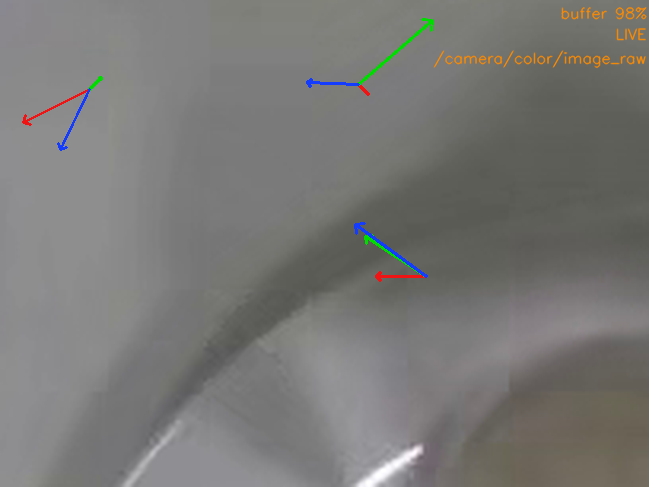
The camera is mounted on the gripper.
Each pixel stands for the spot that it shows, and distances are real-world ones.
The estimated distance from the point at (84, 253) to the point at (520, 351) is 10.8 cm.
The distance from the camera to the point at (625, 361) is 24.2 cm.
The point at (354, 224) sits 26.2 cm from the camera.
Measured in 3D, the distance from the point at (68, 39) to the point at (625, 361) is 15.4 cm.
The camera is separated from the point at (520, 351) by 24.1 cm.
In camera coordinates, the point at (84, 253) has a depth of 26.9 cm.
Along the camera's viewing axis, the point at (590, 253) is 23.4 cm out.
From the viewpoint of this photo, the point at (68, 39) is 27.1 cm away.
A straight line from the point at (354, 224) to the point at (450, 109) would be 3.7 cm long.
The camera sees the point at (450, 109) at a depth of 26.1 cm.
